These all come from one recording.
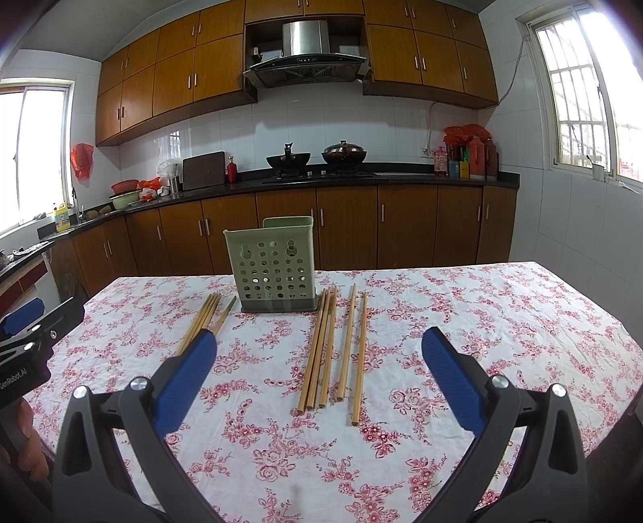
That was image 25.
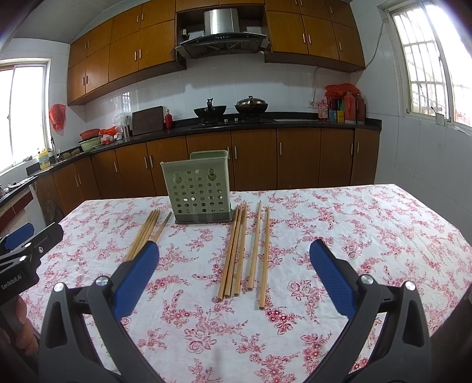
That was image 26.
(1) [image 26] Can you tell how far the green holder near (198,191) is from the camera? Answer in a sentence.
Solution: From the look of it, the green holder near (198,191) is 0.361 m from the camera.
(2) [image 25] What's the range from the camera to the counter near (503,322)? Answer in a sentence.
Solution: In camera coordinates, the counter near (503,322) has a depth of 0.315 m.
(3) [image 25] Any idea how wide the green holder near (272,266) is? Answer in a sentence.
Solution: Measured across, the green holder near (272,266) comes to 0.129 m.
